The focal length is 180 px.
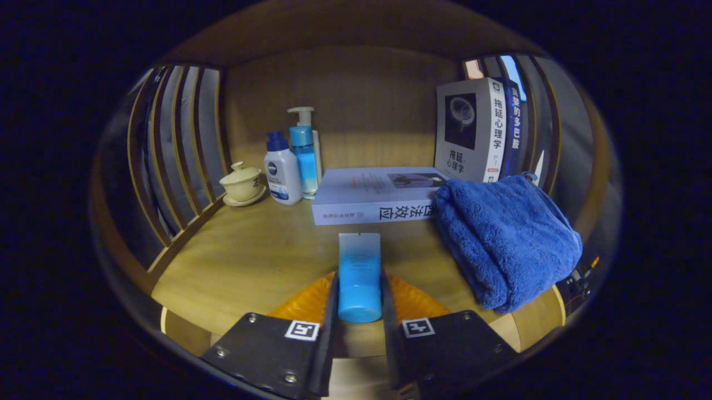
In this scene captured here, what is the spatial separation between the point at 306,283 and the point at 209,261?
0.462 feet

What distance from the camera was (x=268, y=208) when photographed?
0.287m

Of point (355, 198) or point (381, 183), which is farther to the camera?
point (381, 183)

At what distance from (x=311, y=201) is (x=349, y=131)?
0.568ft

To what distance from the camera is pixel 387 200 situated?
234 mm

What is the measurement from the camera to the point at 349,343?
3.88 inches

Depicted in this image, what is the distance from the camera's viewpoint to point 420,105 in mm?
306

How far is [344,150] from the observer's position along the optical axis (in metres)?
0.349

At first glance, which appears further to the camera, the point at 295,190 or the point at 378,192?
the point at 295,190

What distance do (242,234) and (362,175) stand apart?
9.14 inches

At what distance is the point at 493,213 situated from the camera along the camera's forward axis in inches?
5.40

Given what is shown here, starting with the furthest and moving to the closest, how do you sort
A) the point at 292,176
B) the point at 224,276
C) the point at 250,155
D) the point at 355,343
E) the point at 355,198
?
the point at 250,155, the point at 292,176, the point at 355,198, the point at 224,276, the point at 355,343

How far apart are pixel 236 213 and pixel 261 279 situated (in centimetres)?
18.6

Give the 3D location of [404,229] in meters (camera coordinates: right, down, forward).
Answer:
(0.056, 0.032, 0.230)

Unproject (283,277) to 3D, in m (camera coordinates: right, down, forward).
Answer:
(-0.077, 0.080, 0.158)

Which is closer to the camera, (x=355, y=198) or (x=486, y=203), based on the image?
(x=486, y=203)

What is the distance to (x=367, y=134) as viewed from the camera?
0.335 metres

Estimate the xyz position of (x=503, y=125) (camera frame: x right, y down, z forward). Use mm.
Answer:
(201, -133, 170)

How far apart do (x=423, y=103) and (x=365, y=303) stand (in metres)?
0.398

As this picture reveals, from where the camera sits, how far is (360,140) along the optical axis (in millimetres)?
341

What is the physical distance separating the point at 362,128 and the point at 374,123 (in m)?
0.027

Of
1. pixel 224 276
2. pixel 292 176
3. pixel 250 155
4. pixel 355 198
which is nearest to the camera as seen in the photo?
pixel 224 276

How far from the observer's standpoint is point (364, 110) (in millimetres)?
306
